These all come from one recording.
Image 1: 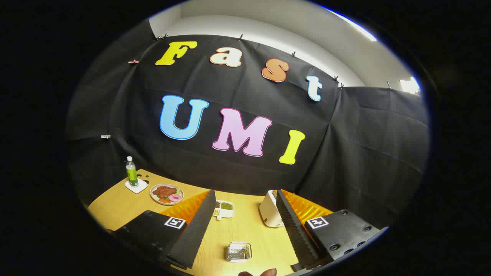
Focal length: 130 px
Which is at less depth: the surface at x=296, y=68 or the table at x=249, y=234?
The table at x=249, y=234
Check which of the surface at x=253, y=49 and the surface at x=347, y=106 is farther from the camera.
The surface at x=347, y=106
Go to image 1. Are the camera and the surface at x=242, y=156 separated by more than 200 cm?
No
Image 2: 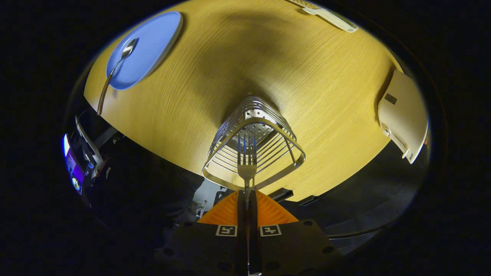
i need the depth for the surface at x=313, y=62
12.7 cm
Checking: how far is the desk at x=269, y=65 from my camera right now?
13.9 cm
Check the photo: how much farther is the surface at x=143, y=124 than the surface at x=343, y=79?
6.0 cm
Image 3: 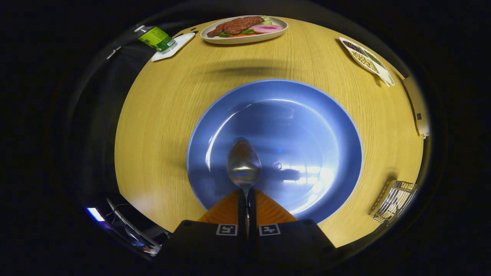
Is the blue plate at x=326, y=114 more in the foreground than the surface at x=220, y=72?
Yes
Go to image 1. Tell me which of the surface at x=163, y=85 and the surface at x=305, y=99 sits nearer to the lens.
The surface at x=163, y=85
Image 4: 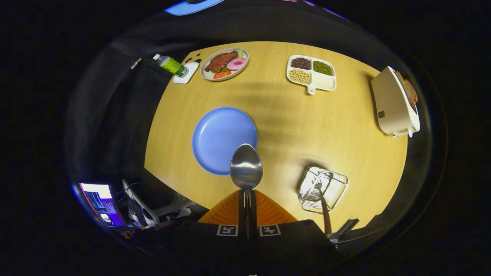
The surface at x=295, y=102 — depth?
31.9 cm
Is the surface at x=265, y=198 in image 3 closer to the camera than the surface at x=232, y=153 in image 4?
Yes
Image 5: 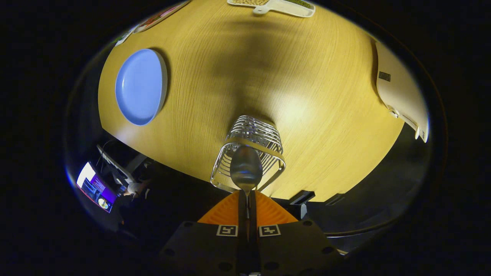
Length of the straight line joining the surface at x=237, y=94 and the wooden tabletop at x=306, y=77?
11.5 cm
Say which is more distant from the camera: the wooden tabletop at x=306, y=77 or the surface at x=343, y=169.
The surface at x=343, y=169
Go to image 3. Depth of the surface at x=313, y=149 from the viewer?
13.7 cm
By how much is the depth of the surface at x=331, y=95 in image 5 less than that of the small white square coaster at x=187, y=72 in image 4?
30.1 cm
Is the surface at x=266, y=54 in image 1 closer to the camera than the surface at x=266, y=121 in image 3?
No
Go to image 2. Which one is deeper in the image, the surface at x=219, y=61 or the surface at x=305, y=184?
The surface at x=305, y=184
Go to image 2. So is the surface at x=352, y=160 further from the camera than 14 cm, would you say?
Yes
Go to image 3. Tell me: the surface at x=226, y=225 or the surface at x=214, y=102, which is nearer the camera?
The surface at x=226, y=225
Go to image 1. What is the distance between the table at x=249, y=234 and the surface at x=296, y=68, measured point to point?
146.9 cm
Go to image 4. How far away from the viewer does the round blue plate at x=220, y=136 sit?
36.3 cm
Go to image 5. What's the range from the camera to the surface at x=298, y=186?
29.2 cm
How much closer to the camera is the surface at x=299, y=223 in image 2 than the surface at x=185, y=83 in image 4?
39.2 cm
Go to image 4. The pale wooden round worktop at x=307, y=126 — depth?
30.2 cm
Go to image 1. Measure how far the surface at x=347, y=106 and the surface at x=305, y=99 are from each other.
55.3 cm
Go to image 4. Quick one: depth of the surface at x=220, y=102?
39.0 cm
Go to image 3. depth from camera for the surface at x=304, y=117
14.0 cm
